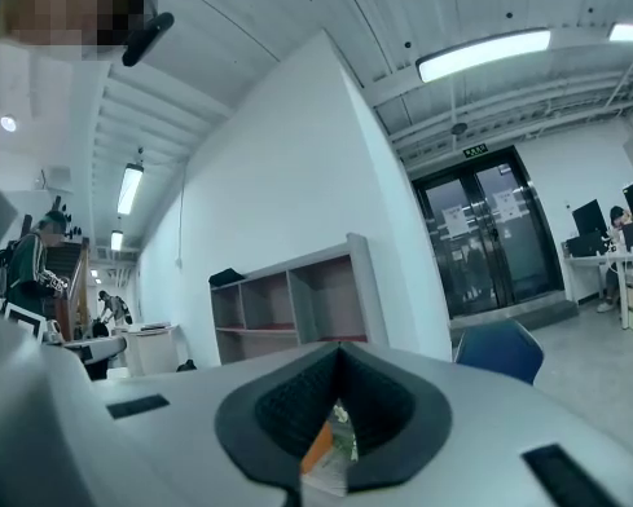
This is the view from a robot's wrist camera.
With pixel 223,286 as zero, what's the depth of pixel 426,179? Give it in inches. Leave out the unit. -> 85.2
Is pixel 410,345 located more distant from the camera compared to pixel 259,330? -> no
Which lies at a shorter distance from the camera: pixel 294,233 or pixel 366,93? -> pixel 294,233
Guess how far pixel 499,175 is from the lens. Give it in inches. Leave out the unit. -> 93.6
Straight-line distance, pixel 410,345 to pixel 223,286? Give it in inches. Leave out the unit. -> 35.8
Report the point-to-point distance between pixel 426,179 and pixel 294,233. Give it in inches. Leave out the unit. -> 132.8
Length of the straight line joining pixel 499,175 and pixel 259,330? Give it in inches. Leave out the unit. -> 159.2
